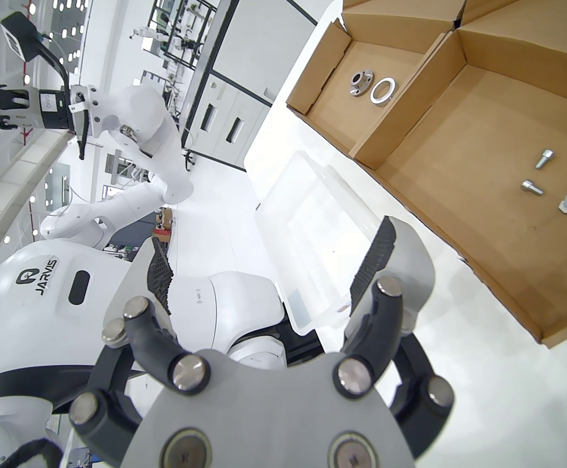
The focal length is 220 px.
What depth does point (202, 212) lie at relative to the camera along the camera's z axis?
3928mm

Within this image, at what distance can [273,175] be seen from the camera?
0.707 metres

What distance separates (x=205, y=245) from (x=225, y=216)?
28.31 inches

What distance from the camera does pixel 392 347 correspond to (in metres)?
0.065

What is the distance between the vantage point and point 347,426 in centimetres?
5.1

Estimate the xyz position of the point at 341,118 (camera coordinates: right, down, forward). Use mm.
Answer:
(127, -264, 489)

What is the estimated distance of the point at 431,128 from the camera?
0.330 meters

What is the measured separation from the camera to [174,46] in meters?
3.078

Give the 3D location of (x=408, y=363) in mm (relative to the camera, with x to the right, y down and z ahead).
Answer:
(44, 46, 77)

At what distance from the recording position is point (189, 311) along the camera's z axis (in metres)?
0.468

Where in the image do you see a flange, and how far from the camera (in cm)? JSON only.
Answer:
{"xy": [360, 83], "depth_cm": 43.9}

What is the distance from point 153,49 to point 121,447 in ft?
18.868

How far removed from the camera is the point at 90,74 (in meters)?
4.162

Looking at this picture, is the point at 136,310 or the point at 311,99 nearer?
the point at 136,310

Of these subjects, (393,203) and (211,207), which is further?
(211,207)

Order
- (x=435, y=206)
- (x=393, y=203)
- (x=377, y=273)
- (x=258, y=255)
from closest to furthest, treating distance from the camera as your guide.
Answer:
(x=377, y=273)
(x=435, y=206)
(x=393, y=203)
(x=258, y=255)

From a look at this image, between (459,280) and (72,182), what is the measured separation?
7469 millimetres

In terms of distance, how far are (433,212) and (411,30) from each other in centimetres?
31.1
